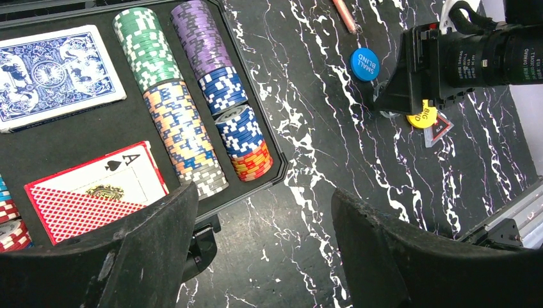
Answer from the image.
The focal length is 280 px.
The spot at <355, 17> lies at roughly 42 centimetres from the camera.
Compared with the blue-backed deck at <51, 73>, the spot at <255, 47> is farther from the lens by 13 centimetres.
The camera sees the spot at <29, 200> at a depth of 21 centimetres.
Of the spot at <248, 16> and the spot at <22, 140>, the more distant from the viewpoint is the spot at <248, 16>.
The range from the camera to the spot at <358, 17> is 42 centimetres.
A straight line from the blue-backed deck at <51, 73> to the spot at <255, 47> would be 22 centimetres long.
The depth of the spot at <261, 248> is 33 centimetres.
